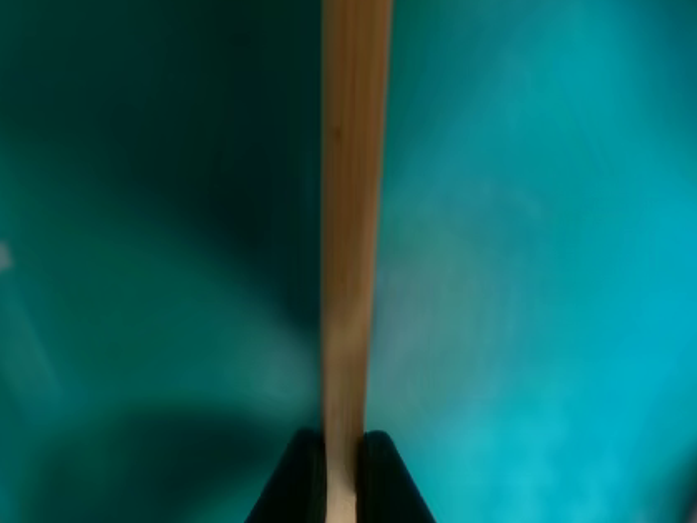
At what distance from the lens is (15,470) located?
119mm

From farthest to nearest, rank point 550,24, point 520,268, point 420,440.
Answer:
point 420,440, point 520,268, point 550,24

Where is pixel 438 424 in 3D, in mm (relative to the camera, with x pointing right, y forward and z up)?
(20, 121, -37)

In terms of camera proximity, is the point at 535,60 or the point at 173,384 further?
the point at 173,384

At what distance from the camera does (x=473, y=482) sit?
134mm

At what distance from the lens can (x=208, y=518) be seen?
13.1cm

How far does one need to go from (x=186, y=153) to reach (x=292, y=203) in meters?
0.018

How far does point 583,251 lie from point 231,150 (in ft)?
0.210

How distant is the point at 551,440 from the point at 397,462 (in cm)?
6.3

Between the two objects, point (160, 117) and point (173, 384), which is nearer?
point (160, 117)

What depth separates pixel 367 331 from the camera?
0.103 metres

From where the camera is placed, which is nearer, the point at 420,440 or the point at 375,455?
the point at 375,455

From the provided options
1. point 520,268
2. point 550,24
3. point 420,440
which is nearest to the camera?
point 550,24

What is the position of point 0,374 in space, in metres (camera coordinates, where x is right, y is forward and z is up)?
(-0.069, 0.105, -0.022)

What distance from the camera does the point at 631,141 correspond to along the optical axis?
0.282ft

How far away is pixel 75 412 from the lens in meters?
0.111

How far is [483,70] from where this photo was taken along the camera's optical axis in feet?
0.256

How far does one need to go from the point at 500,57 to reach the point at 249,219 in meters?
0.046

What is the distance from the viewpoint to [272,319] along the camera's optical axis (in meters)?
0.101

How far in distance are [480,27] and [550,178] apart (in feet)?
0.091

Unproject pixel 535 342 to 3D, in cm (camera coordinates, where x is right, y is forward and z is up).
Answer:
(3.8, 10.9, -1.6)

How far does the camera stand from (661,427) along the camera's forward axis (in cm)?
12.6
